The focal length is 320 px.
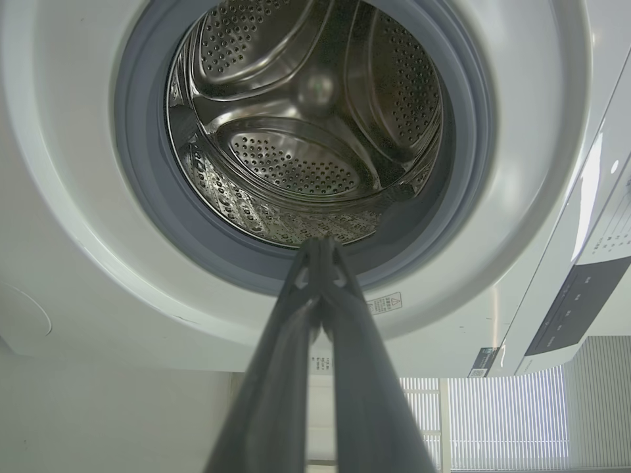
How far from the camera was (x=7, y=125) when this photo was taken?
284 mm

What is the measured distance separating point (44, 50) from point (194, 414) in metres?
1.194

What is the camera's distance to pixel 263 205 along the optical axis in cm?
72.7

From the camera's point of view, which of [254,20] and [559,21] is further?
[254,20]

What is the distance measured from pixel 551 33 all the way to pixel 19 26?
0.411 m

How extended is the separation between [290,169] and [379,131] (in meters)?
0.208

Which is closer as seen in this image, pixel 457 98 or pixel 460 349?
pixel 457 98

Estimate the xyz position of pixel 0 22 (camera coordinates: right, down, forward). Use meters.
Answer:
(-0.242, -0.164, 0.237)

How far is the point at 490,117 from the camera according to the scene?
0.269 meters

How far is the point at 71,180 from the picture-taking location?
332 millimetres

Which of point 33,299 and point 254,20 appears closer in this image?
point 33,299

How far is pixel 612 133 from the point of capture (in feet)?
0.829

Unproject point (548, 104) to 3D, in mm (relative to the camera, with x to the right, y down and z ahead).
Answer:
(194, -110, 257)

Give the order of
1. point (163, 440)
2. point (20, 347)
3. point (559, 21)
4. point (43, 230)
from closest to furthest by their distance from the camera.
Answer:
1. point (559, 21)
2. point (43, 230)
3. point (20, 347)
4. point (163, 440)

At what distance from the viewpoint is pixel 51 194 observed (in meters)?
0.328

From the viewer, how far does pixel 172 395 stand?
3.320 feet

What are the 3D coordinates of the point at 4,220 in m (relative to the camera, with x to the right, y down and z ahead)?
(-0.332, -0.017, 0.345)

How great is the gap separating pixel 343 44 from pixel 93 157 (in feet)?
1.460

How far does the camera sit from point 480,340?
1.317ft

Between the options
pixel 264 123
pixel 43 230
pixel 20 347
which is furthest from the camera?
pixel 264 123

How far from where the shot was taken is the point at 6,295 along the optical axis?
1.364ft

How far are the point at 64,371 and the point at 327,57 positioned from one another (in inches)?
30.06

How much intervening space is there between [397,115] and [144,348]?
1.908 feet
